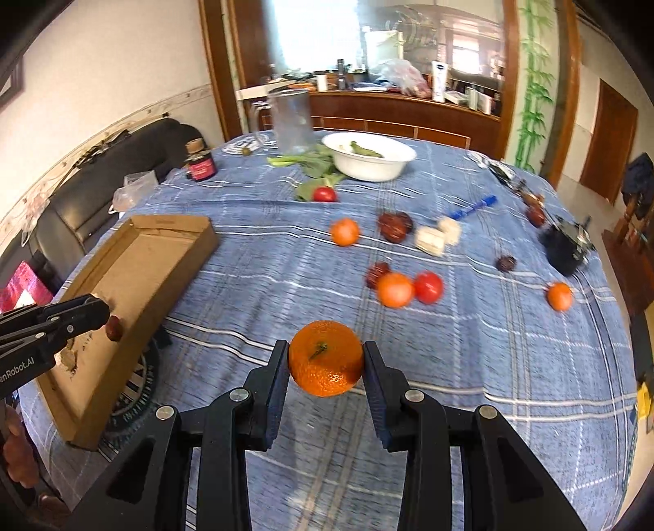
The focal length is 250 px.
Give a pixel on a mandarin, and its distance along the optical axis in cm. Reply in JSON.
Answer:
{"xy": [326, 358], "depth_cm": 9.8}

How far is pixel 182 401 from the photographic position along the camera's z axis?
170 mm

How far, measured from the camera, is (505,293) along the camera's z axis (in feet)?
0.71

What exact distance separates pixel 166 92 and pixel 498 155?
1.78 metres

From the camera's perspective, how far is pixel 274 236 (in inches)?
11.71

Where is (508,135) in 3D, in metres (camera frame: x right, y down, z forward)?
(0.657, -0.520, 0.593)

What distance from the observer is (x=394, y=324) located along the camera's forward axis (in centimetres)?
21.0

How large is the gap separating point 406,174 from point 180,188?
442mm

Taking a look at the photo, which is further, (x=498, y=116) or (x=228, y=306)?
(x=498, y=116)

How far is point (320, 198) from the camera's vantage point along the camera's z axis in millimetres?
324

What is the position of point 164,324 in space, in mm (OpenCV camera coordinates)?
(-168, 45, 224)

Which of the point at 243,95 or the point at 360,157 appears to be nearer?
the point at 360,157

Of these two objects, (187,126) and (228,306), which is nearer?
(228,306)

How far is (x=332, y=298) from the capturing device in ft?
0.77

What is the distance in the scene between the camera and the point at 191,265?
0.835 feet

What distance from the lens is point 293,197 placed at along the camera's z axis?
1.177 feet

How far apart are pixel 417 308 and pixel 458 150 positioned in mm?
480

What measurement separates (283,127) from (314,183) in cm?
15.3
